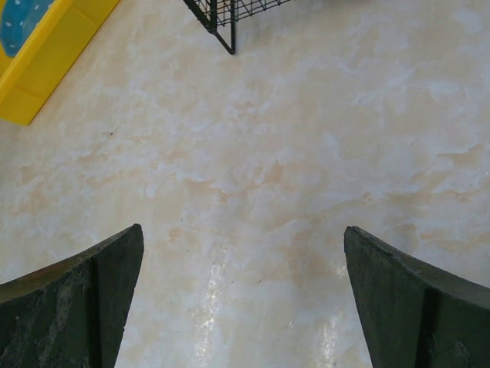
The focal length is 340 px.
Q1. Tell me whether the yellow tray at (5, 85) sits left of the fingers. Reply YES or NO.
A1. YES

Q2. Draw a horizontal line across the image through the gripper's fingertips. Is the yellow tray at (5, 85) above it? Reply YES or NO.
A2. YES.

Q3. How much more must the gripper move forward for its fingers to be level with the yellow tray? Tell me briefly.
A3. 272 mm more.

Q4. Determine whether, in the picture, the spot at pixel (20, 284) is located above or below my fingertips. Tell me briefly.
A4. The spot at pixel (20, 284) appears below the fingertips in the picture.

